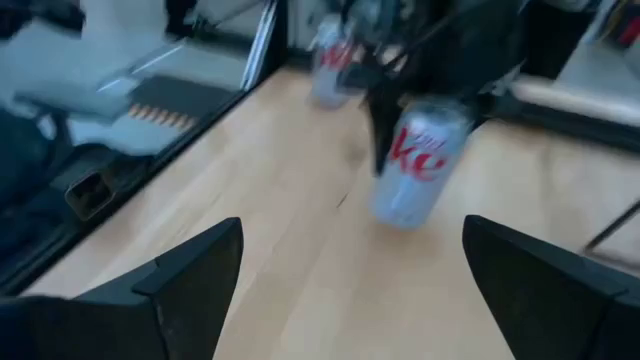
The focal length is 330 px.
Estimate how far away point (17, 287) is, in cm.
29.4
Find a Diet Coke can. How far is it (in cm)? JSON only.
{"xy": [434, 125], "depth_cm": 27.5}
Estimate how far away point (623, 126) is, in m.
0.541
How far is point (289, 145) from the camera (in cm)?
47.2
